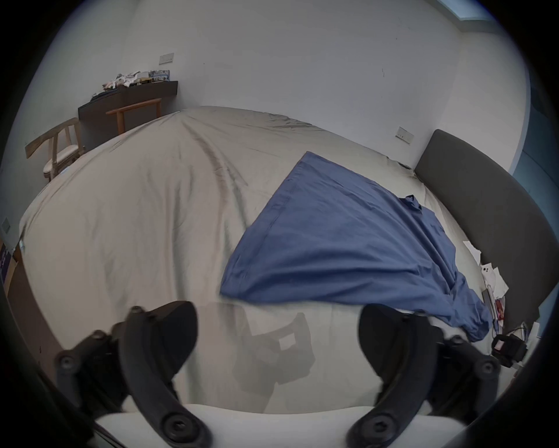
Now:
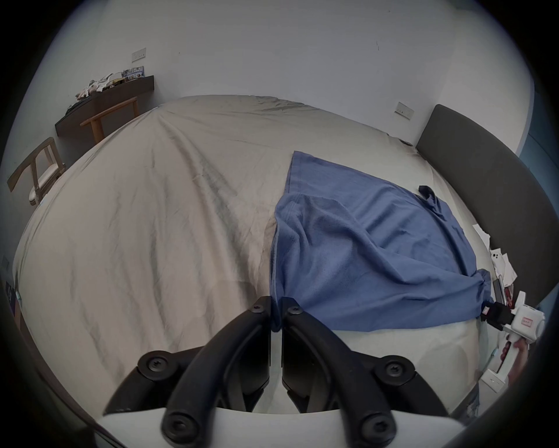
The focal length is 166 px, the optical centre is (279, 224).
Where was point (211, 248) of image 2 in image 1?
[225, 215]
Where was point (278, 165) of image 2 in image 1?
[282, 170]
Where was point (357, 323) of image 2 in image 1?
[334, 283]
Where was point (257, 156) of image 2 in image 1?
[266, 161]
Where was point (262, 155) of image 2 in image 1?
[270, 161]
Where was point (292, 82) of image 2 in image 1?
[302, 103]
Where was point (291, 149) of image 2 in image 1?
[295, 159]
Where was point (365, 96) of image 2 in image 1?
[368, 120]
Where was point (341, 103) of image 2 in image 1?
[346, 125]
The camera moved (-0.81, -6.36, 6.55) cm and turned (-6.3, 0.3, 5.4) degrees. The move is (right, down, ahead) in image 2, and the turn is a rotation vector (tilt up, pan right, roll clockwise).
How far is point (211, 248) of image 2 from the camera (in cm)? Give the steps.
Same point in image 1: (225, 215)
Lens distortion: small
Without the rotation = (225, 215) rotated by (6.3, -0.3, -5.4) degrees = (222, 202)
Disparity in y = 202 − 248 = -46 px
Pixels from centre = 202 − 224 = -22 px
Depth = (focal length × move down − pixels from centre × move ahead) ÷ disparity = (166 × (-6.36) − (-22) × 6.55) ÷ (-46) = (-1055.76 − (-144.1)) ÷ (-46) = -911.66 ÷ (-46) = 19.8 cm
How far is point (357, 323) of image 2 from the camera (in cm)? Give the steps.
Same point in image 1: (334, 283)
Lens distortion: too large to triangulate
Depth ≈ 15.8 cm
